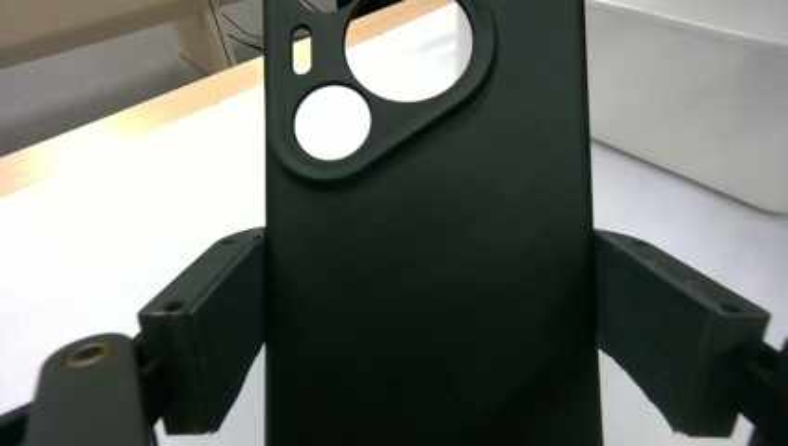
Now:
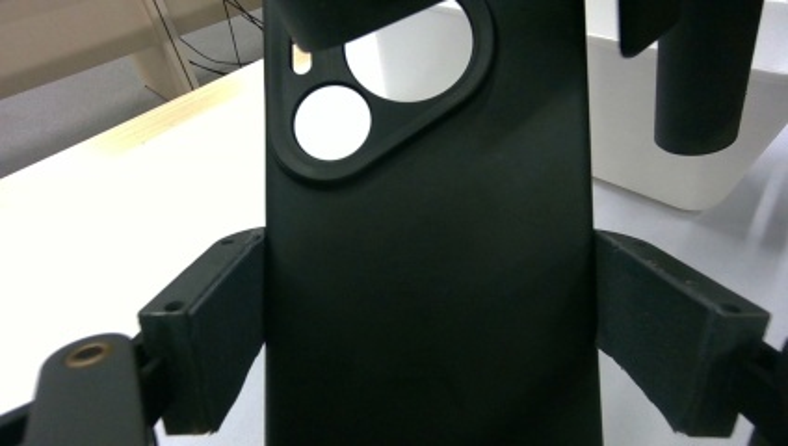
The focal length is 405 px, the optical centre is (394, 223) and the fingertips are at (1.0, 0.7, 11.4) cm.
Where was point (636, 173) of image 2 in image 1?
[720, 171]
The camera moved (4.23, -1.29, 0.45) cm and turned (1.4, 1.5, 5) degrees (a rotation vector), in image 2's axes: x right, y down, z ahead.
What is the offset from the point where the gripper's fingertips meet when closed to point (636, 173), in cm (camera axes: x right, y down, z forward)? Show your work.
Match in image 1: (720, 171)
Lens distortion: small
Without the rotation = (720, 171) rotated by (-1.4, -1.5, -5) degrees = (697, 155)
Parallax in x = 697 - 636 = 61 px
Pixels from centre = 697 - 394 = 303 px
Depth = (focal length * move right - pixels from centre * move ahead) / parallax = (405 * 4.23 - 303 * 0.45) / 61 = (1713.15 - 136.35) / 61 = 1576.8 / 61 = 25.8 cm
Right of the camera = (x - centre x) * depth / focal length = (636 - 394) * 25.8 / 405 = 15.4 cm
Down from the camera = (y - centre y) * depth / focal length = (173 - 223) * 25.8 / 405 = -3.2 cm
From the fingertips = (right, down, depth) - fingertips = (15.4, -3.2, 25.8) - (1.0, 0.7, 11.4) = (14.4, -3.9, 14.4) cm
Would closing now pinch that exact spot? no
